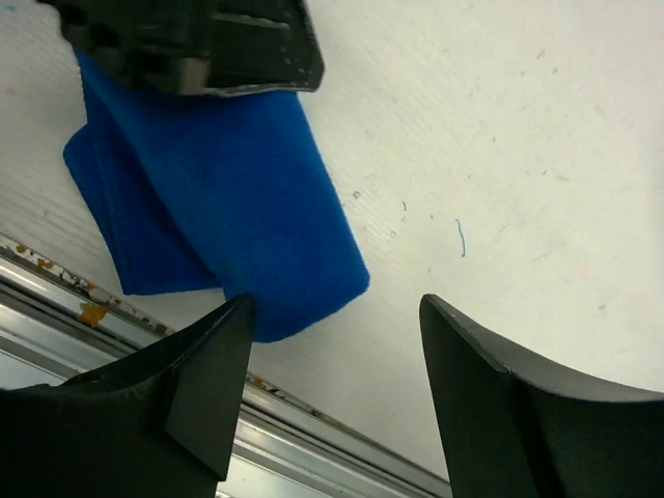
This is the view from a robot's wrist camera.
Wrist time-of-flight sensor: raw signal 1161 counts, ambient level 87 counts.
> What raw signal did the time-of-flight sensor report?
1161 counts
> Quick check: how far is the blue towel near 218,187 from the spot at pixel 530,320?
I get 22.9 centimetres.
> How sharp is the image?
It is a little soft and grainy, with fine detail blurred.
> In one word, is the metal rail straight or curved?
Straight
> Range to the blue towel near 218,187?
15.6 centimetres.
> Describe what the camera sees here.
A folded blue cloth lies on a pale, marked surface, with a black object over its upper end. Two black gripper fingers reach in from the bottom of the view. A worn metal rail runs along the lower left, and a short blue thread lies on the surface to the right of the cloth.
